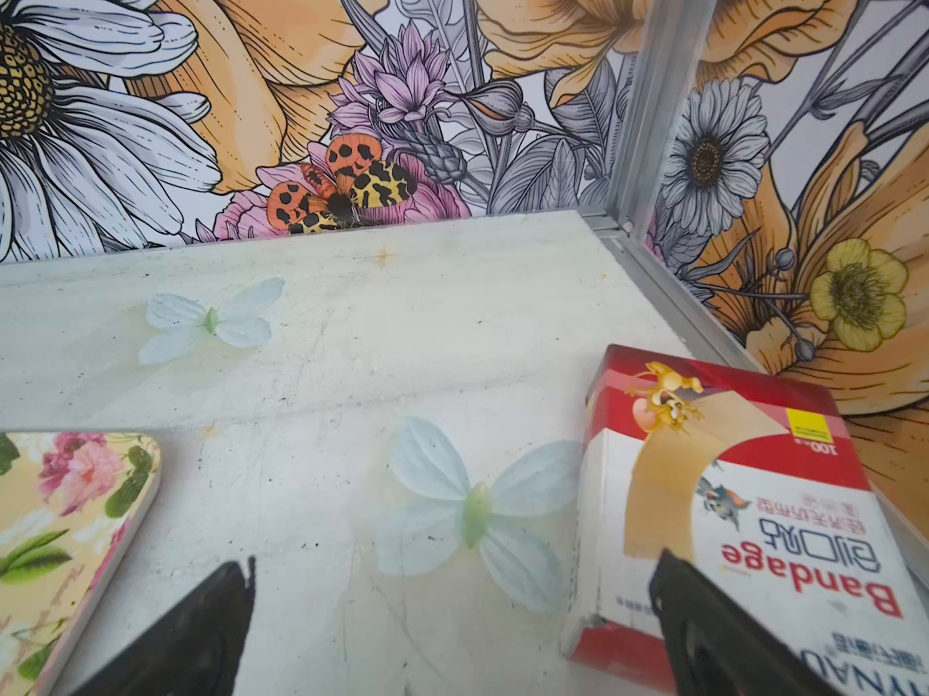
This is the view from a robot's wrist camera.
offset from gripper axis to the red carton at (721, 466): right: 11cm; down: 4cm
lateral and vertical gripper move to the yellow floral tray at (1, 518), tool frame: left: 23cm; down: 8cm
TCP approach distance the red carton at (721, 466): 8cm
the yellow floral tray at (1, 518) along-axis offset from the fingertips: 8cm
